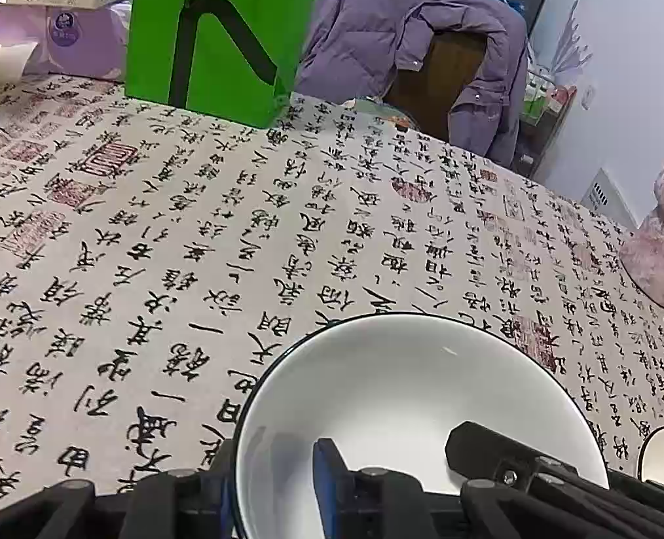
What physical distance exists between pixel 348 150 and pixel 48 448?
417mm

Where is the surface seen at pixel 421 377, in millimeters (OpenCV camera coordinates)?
(32, 37, 167)

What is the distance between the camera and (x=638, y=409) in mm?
346

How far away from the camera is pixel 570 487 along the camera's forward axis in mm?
109

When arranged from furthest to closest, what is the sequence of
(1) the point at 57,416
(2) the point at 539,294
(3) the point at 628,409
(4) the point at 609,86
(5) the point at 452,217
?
(4) the point at 609,86
(5) the point at 452,217
(2) the point at 539,294
(3) the point at 628,409
(1) the point at 57,416

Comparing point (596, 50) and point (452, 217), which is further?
point (596, 50)

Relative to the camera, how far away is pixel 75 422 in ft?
0.715

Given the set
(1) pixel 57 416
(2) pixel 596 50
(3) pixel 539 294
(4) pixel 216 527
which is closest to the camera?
(4) pixel 216 527

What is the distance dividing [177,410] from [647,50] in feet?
5.640

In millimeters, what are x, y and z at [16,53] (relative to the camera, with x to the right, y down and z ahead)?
(-365, -276, 460)

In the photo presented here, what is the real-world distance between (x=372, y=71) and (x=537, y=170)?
119.9 cm

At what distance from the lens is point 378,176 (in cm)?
49.0

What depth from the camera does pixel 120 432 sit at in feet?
0.729

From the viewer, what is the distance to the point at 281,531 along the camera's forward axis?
0.125 m

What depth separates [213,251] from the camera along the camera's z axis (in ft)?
1.123

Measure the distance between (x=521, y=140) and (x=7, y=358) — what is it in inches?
81.61

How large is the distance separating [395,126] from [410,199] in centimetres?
17.9

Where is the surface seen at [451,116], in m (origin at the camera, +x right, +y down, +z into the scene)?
(0.279, -0.357, 1.077)

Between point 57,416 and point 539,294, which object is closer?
point 57,416

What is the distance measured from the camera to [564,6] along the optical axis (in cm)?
206.6

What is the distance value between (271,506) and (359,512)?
43 millimetres

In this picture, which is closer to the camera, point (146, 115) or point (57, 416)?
point (57, 416)

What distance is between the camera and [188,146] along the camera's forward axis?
17.25 inches
